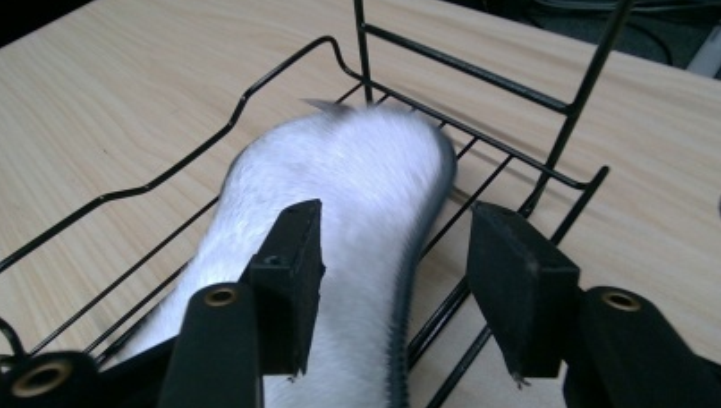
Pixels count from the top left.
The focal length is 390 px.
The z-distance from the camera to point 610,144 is 20.8 cm.
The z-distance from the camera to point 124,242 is 21.0 cm.
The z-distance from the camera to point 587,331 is 6.2 cm.
